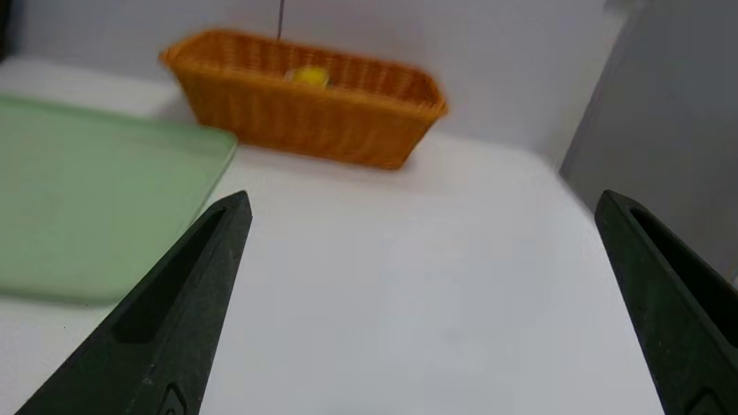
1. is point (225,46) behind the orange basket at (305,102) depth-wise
Yep.
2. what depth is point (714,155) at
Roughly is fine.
72 cm.
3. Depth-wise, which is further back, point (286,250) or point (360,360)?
Point (286,250).
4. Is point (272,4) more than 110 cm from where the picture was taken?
Nope.
